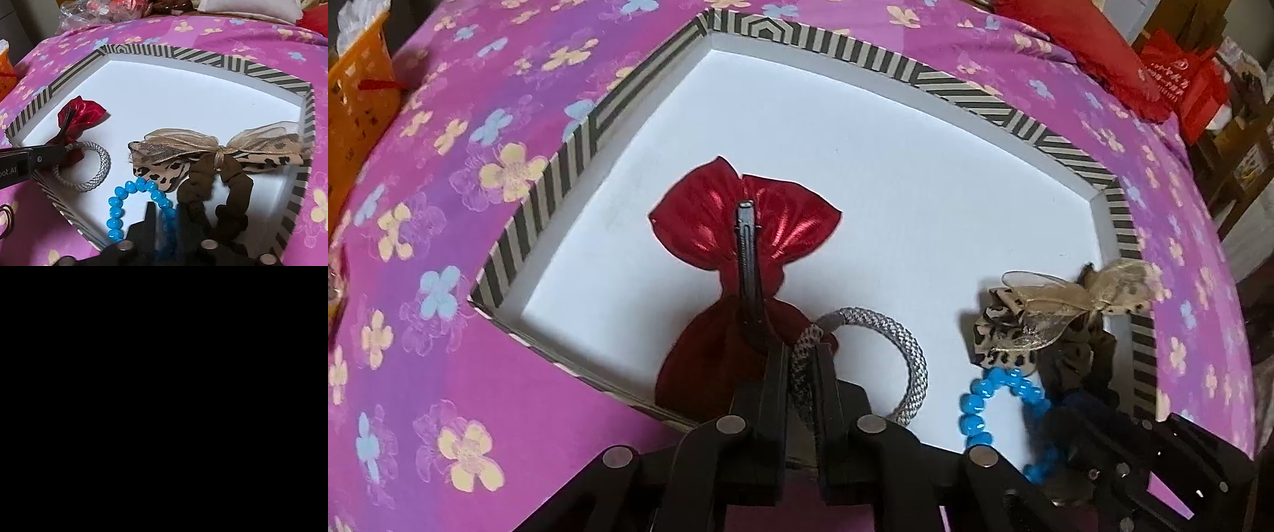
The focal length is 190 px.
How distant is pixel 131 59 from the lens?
30.3cm

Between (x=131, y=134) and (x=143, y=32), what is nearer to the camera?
(x=131, y=134)

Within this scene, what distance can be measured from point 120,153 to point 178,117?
0.070 meters

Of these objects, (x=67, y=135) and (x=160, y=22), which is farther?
(x=160, y=22)

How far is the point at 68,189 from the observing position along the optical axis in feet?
0.540

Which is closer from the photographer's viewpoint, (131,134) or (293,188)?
(293,188)

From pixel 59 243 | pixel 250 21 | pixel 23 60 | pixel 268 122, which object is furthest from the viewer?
pixel 23 60

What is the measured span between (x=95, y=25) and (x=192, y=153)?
2.431 ft

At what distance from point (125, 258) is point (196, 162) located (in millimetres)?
92

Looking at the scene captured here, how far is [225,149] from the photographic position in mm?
129

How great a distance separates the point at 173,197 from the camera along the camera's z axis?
142mm

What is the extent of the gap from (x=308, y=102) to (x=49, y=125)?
0.322m

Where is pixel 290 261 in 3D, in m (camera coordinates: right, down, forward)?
(0.093, 0.088, 0.091)

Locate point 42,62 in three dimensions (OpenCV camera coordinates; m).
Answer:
(-0.369, -0.233, 0.480)

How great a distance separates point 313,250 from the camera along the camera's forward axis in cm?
9.0

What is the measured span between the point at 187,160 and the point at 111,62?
263 millimetres

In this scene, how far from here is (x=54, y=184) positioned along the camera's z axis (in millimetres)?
171

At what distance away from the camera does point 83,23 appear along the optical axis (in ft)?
2.162

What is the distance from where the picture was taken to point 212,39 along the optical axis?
30.2 cm

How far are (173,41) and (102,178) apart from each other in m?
0.300

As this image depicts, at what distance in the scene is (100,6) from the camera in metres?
0.718

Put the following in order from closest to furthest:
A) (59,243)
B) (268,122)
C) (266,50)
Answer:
(59,243) → (268,122) → (266,50)

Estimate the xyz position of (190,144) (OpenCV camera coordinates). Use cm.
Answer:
(1.8, 0.8, 13.3)
